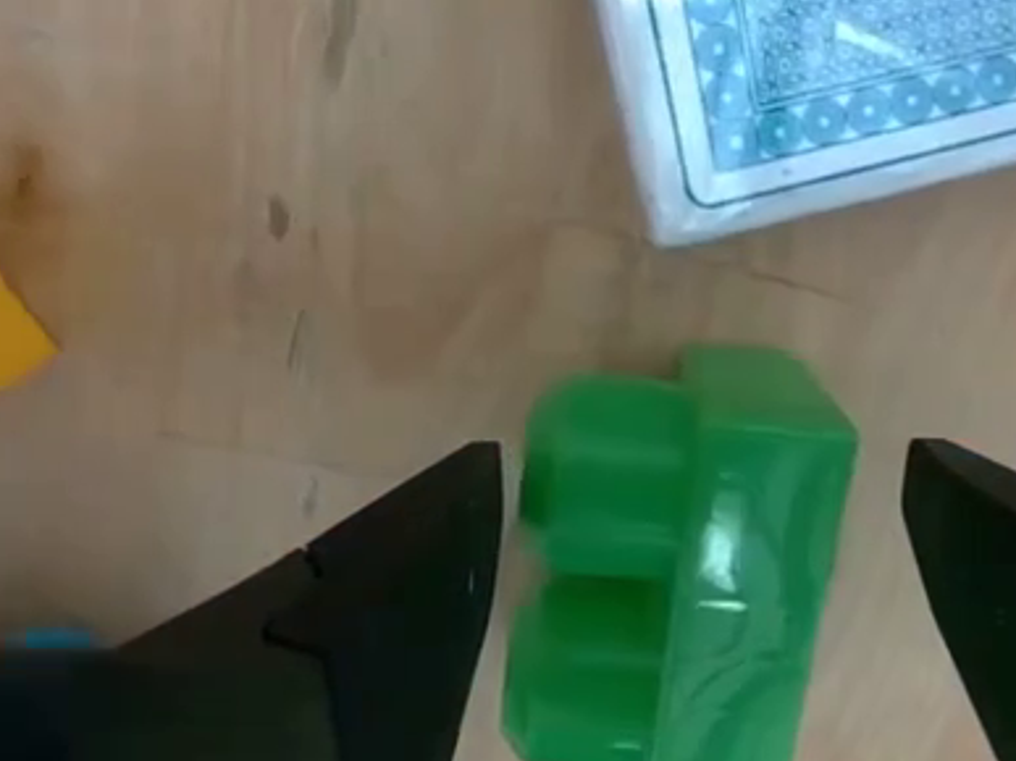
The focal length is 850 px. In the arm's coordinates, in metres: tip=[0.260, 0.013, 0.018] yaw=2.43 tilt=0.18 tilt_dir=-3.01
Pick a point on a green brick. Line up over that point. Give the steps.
Green brick: pixel (678, 557)
Spot straight below the gripper: (701, 468)
Gap right in the picture ~ -0.005 m
Gap up in the picture ~ -0.007 m
Picture right, in the arm's axes = (cos(yaw), sin(yaw)) = (cos(2.43), sin(2.43)) = (-0.757, 0.653)
Picture up, in the arm's axes = (-sin(yaw), cos(yaw)) = (-0.653, -0.757)
Move = gap right * picture right + gap up * picture up = -0.005 * (-0.757, 0.653) + (-0.007) * (-0.653, -0.757) = (0.008, 0.002) m
Target = tip + move = (0.260, 0.013) + (0.008, 0.002) = (0.268, 0.015) m
Distance to move = sqrt(0.008**2 + 0.002**2) = 0.008 m
Lined up to begin with (within 0.02 m)? 0.008 < 0.02, so yes
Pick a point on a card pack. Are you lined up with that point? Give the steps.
Card pack: pixel (959, 9)
Spot straight below the gripper: (701, 468)
Gap right in the picture ~ 0.031 m
Gap up in the picture ~ 0.057 m
Picture right, in the arm's axes = (cos(yaw), sin(yaw)) = (cos(2.43), sin(2.43)) = (-0.757, 0.653)
Picture up, in the arm's axes = (-sin(yaw), cos(yaw)) = (-0.653, -0.757)
Move = gap right * picture right + gap up * picture up = 0.031 * (-0.757, 0.653) + 0.057 * (-0.653, -0.757) = (-0.061, -0.023) m
Target = tip + move = (0.260, 0.013) + (-0.061, -0.023) = (0.199, -0.010) m
Distance to move = sqrt((-0.061)**2 + (-0.023)**2) = 0.065 m
Lined up (within 0.02 m)? 0.065 >= 0.02, so no
